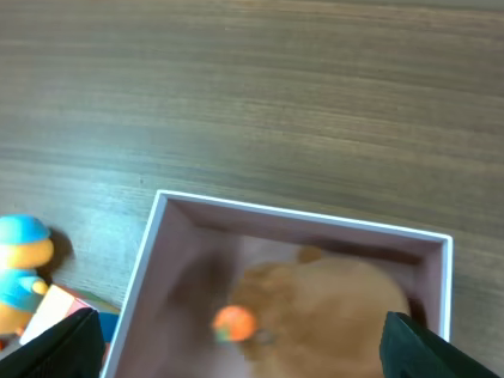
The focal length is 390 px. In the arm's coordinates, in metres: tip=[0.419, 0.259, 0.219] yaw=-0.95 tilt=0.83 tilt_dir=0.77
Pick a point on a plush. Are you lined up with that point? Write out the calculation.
Plush: at (320, 300)
Going straight down, the gripper lands at: (283, 338)
Offset right in the picture ≈ 0.025 m
Offset up in the picture ≈ 0.023 m
Picture right, in the arm's axes = (cos(yaw), sin(yaw)) = (cos(-0.95), sin(-0.95)) = (0.582, -0.813)
Picture up, in the arm's axes = (-sin(yaw), cos(yaw)) = (0.813, 0.582)
Move = offset right × picture right + offset up × picture up = 0.025 × (0.582, -0.813) + 0.023 × (0.813, 0.582) = (0.033, -0.007) m
Target = tip + move = (0.419, 0.259) + (0.033, -0.007) = (0.452, 0.252) m
Distance to move = √(0.033² + (-0.007)²) = 0.034 m
Lined up (within 0.02 m)? 0.034 ≥ 0.02, so no
